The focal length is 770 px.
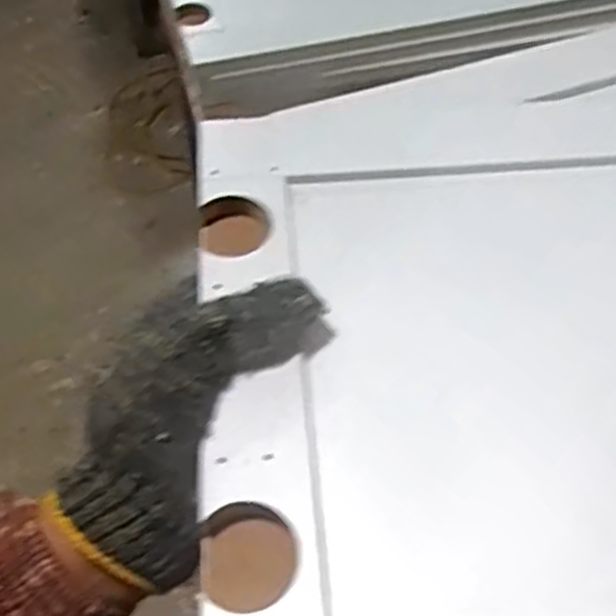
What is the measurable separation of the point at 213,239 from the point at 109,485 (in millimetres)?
122

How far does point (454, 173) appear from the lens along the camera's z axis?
1.161 feet

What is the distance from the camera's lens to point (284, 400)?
0.283 m

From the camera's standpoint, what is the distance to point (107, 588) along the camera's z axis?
27.7 centimetres

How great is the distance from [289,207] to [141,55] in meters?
1.733

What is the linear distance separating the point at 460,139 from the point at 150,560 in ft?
0.789

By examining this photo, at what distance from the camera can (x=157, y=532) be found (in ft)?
0.872

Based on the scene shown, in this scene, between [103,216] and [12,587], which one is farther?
[103,216]

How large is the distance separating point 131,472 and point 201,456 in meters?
0.024

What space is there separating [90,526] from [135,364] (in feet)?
0.183

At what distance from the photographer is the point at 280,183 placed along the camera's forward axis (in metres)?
0.344

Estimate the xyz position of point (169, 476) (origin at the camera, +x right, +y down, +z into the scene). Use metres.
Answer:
(-0.046, 0.056, 0.261)

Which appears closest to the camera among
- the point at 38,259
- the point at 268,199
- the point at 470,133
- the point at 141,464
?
the point at 141,464

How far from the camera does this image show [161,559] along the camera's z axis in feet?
0.891

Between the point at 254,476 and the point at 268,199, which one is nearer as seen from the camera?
the point at 254,476

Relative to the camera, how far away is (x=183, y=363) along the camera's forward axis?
0.264 meters

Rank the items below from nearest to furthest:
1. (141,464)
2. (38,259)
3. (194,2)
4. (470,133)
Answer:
(141,464), (470,133), (194,2), (38,259)

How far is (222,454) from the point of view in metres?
0.268

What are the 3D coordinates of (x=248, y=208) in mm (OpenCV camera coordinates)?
(-27, -45, 349)

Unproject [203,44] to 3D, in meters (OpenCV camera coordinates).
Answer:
(-0.088, -0.221, 0.635)

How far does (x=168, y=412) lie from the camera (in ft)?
0.851

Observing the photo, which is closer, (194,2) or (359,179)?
(359,179)
